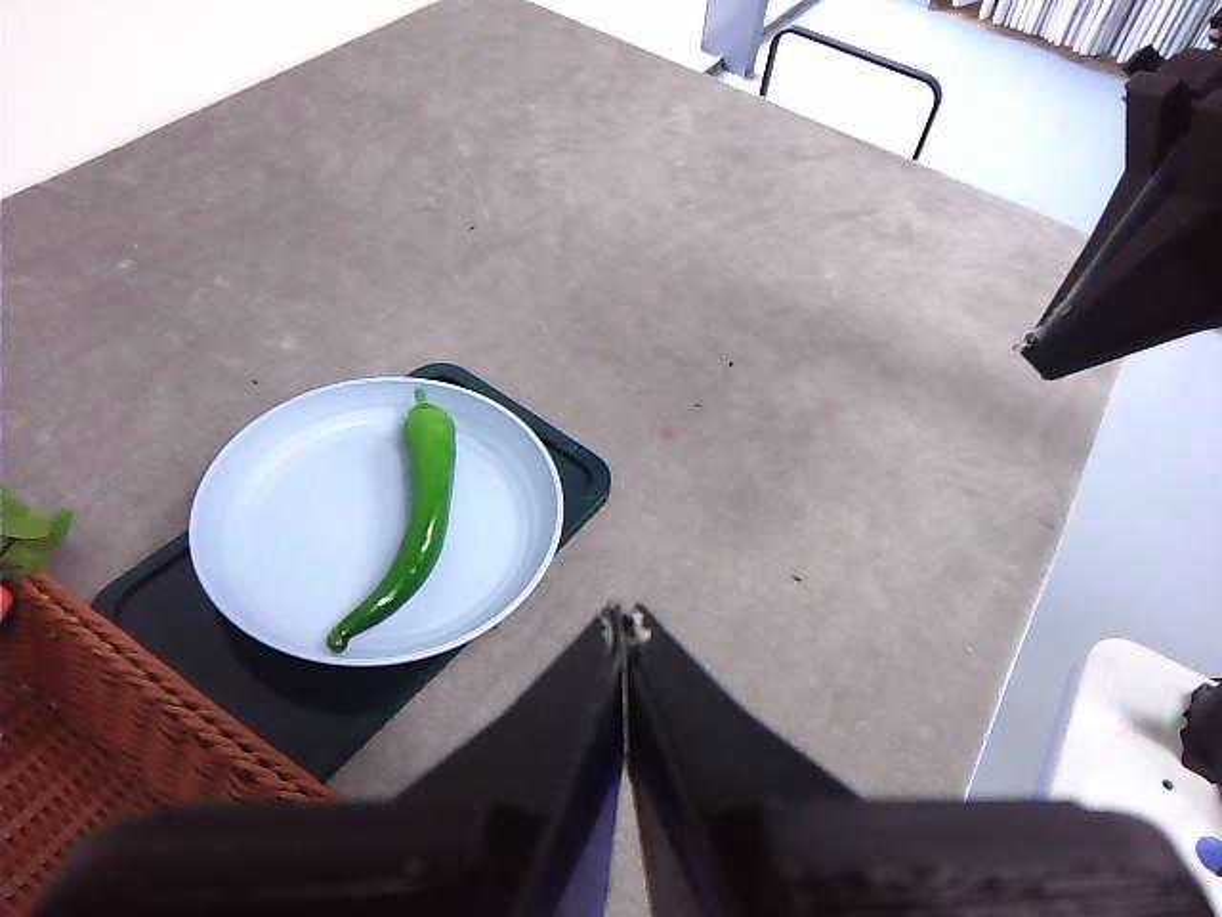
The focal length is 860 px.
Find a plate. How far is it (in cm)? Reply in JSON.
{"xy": [298, 511], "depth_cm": 51.2}
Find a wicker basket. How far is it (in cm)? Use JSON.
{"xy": [107, 736], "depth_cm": 40.1}
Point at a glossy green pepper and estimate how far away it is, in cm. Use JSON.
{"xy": [430, 428], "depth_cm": 53.5}
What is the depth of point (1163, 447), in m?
1.731
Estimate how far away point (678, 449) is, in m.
0.579
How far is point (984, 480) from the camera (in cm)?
59.2
